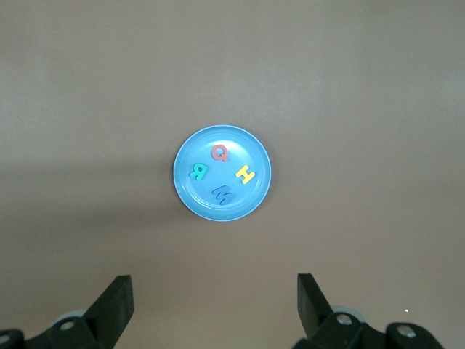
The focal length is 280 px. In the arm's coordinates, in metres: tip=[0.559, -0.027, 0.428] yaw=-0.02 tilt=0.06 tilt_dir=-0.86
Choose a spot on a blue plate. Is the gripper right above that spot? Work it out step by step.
Blue plate: pixel (221, 174)
Spot straight below the gripper: (218, 171)
Offset right in the picture ≈ 0.007 m
Offset up in the picture ≈ -0.007 m
Picture right, in the arm's axes = (cos(yaw), sin(yaw)) = (cos(-0.02), sin(-0.02)) = (1.000, -0.020)
Picture up, in the arm's axes = (-sin(yaw), cos(yaw)) = (0.020, 1.000)
Move = offset right · picture right + offset up · picture up = 0.007 · (1.000, -0.020) + (-0.007) · (0.020, 1.000) = (0.007, -0.007) m
New position = tip + move = (0.559, -0.027) + (0.007, -0.007) = (0.566, -0.034) m
Length of the move = √(0.007² + (-0.007)²) = 0.010 m
Lined up (within 0.02 m)? 0.010 < 0.02, so yes
